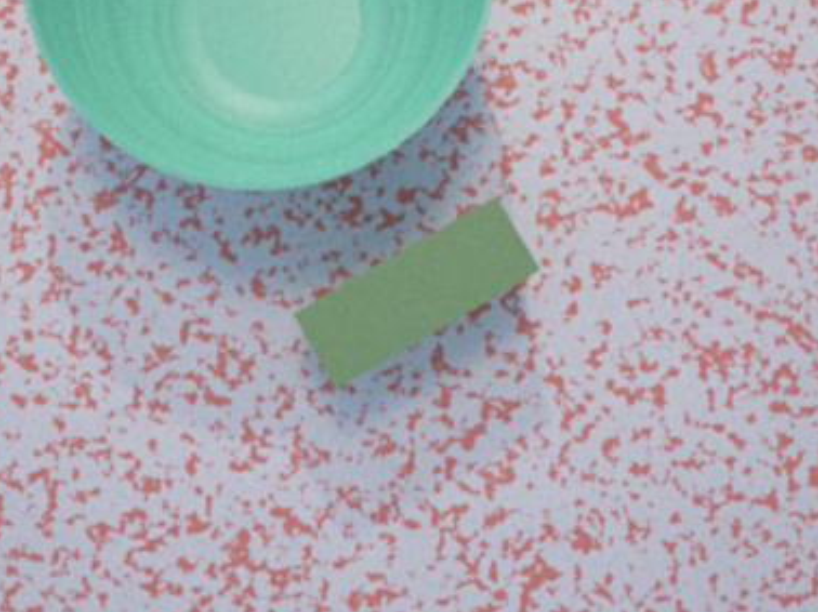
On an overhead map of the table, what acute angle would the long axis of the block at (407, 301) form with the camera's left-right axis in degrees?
30 degrees
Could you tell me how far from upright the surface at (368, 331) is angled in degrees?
90 degrees
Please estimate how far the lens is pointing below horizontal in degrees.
87 degrees
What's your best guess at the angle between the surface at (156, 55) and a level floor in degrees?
37 degrees
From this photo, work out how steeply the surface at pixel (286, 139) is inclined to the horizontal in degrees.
38 degrees
